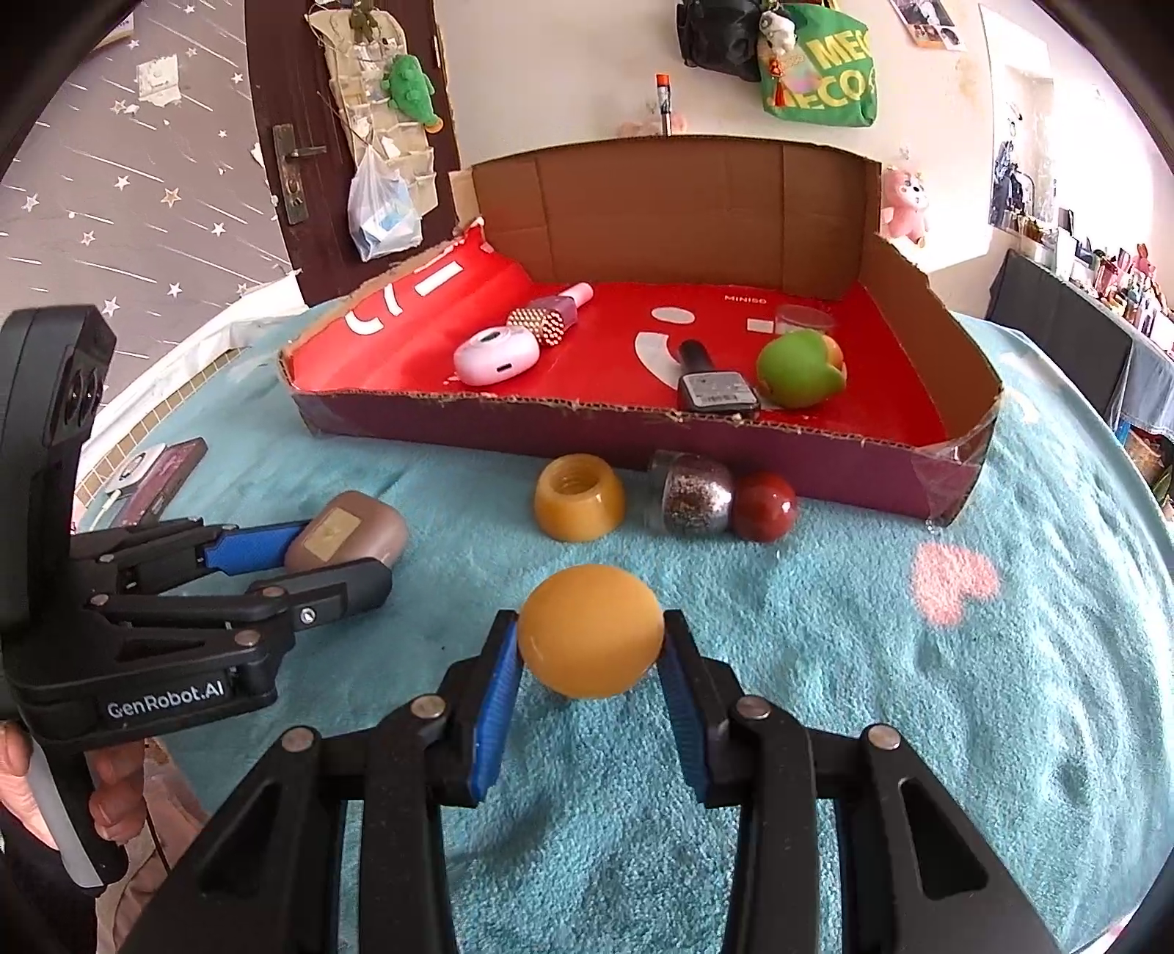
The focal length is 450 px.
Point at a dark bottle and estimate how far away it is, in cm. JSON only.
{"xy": [709, 379], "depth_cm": 20.2}
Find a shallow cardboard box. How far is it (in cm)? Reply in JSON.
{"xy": [558, 426], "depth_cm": 17.8}
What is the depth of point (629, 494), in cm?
18.6
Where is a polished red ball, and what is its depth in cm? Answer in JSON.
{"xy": [764, 507], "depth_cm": 14.8}
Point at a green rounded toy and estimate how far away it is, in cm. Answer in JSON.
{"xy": [797, 371], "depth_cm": 19.7}
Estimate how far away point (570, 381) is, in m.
0.248
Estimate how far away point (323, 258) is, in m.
0.797
